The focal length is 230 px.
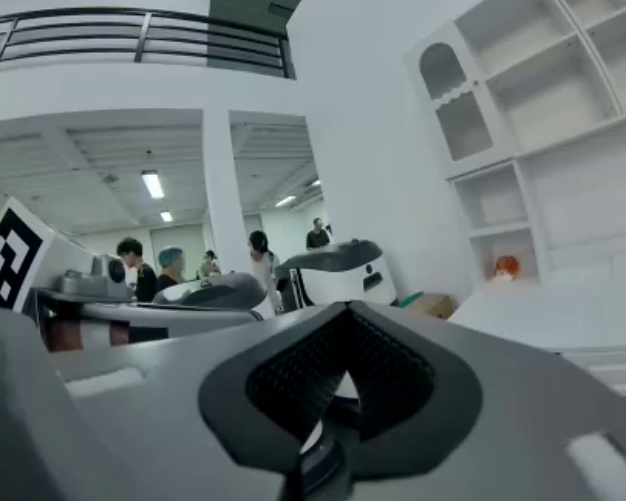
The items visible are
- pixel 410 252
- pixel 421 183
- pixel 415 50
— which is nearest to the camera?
pixel 415 50

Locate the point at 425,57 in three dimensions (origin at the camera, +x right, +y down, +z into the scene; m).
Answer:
(0.466, -0.810, 0.702)

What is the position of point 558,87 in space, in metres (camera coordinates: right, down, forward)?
(0.939, -0.579, 0.450)

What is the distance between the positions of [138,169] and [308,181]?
2.974 metres

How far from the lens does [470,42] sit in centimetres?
59.3

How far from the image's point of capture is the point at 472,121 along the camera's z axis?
0.652 m

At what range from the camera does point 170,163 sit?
2930 millimetres

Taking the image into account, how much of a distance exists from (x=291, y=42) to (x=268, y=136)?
115.2 centimetres

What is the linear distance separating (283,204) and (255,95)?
3.511 m

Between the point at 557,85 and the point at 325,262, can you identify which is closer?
the point at 557,85

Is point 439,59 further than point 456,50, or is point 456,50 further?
point 439,59

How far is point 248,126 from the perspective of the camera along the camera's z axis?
2126mm

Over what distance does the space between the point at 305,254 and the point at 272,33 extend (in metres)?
2.643

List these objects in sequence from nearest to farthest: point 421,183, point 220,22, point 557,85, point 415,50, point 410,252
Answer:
point 557,85
point 415,50
point 421,183
point 410,252
point 220,22

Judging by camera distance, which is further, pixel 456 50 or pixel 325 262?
pixel 325 262

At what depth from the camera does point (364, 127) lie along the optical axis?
1430mm

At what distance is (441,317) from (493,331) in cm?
54.6

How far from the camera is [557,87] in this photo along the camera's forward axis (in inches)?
17.91

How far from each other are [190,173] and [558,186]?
415.8 centimetres

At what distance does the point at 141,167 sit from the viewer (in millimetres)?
2842

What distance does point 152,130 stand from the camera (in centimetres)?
209.3

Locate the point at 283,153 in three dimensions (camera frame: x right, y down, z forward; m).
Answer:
(-0.471, -1.412, 3.300)

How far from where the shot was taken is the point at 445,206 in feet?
3.554
